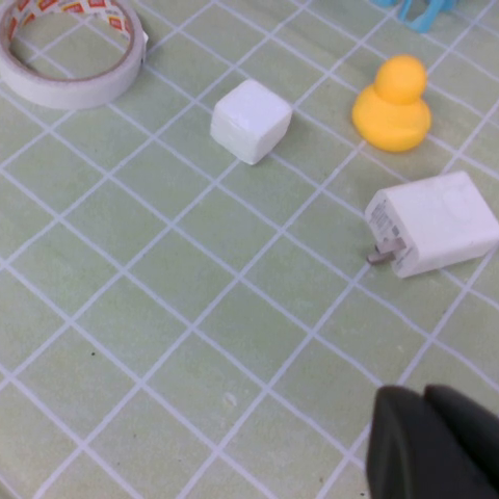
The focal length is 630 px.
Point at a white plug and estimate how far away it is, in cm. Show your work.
Pixel: (431, 224)
Endpoints: (419, 181), (440, 267)
Apparent span = √((440 - 419)² + (267 - 181)²) = 89 px
Physical span ≈ 4.9 cm
Depth = focal length × physical span / apparent span = 630 × 4.9 / 89 = 34.7 cm
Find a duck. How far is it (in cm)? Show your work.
Pixel: (390, 111)
Endpoints: (371, 84), (429, 128)
Apparent span = √((429 - 371)² + (128 - 84)²) = 73 px
Physical span ≈ 4.5 cm
Depth = focal length × physical span / apparent span = 630 × 4.5 / 73 = 38.8 cm
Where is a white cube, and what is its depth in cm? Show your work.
Pixel: (251, 119)
Endpoints: (227, 148), (271, 91)
Apparent span = √((271 - 227)² + (148 - 91)²) = 72 px
Physical span ≈ 4.2 cm
Depth = focal length × physical span / apparent span = 630 × 4.2 / 72 = 36.8 cm
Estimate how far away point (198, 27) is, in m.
0.444
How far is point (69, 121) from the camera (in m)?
0.395
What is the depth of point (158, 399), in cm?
31.1
